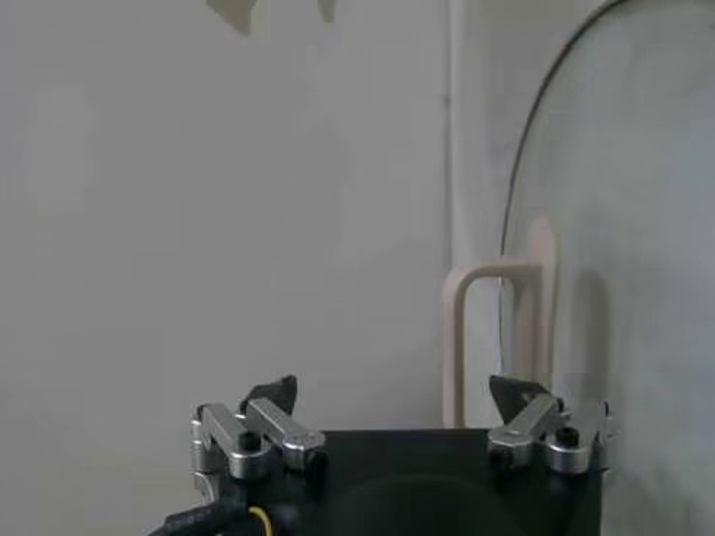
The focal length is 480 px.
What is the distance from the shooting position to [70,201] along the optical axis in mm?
614

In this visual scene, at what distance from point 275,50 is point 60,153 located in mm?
298

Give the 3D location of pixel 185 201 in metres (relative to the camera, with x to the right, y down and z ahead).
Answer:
(-0.219, -0.084, 0.616)

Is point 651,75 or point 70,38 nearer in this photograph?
point 651,75

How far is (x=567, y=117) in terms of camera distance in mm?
250

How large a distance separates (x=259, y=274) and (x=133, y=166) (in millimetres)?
207

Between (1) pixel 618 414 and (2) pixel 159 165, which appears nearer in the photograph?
(1) pixel 618 414

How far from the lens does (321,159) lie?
60.8cm

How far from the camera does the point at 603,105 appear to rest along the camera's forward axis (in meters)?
0.213

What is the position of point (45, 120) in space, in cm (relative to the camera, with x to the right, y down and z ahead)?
(-38.4, -18.2, 59.5)

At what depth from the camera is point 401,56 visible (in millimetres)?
587

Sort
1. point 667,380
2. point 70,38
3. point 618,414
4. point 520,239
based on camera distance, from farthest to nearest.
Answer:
point 70,38 → point 520,239 → point 618,414 → point 667,380

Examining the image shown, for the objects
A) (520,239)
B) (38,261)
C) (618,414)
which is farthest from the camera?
(38,261)

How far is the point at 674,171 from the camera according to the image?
16.5cm

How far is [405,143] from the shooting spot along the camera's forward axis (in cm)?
60.5

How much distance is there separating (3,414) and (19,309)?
15.7 cm

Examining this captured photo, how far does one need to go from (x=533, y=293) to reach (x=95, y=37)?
1.959ft

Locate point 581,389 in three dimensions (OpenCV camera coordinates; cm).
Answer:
(11.4, 6.2, 24.1)

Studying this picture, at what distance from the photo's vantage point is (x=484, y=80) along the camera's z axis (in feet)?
1.389

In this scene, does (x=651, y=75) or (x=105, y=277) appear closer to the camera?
(x=651, y=75)

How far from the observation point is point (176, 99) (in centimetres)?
59.5

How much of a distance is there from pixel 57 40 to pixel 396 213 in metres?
0.458

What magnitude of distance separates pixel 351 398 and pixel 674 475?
20.33 inches
